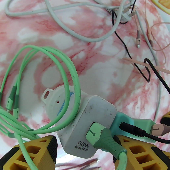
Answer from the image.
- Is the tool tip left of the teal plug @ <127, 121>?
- Yes
